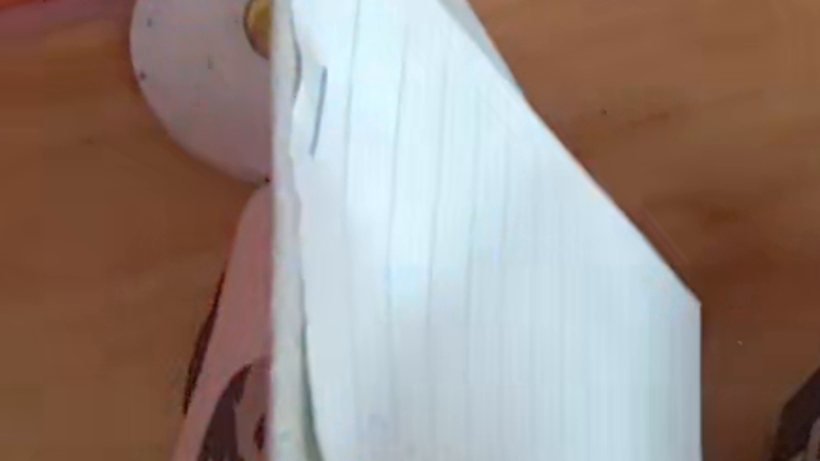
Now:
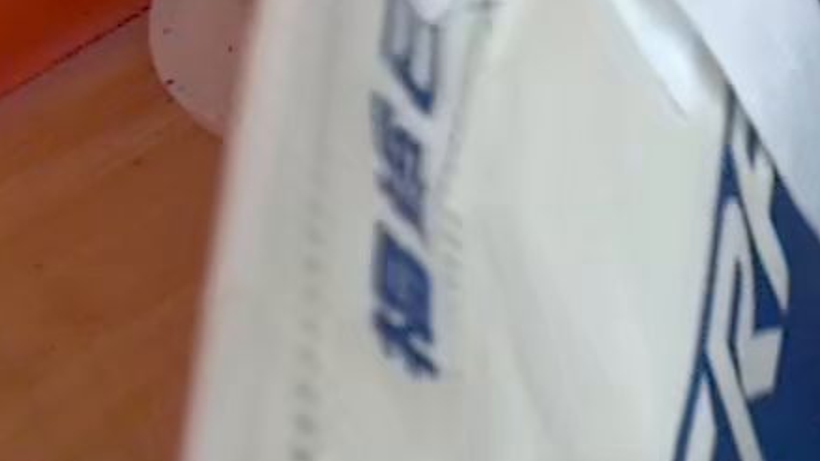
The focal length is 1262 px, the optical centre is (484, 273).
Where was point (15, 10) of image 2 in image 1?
out of view
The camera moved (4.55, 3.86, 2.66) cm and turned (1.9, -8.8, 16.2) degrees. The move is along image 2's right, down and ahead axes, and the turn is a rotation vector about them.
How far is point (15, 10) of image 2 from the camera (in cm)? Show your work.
Match in image 1: out of view, so can't triangulate
Depth by eye ≈ 47.2 cm
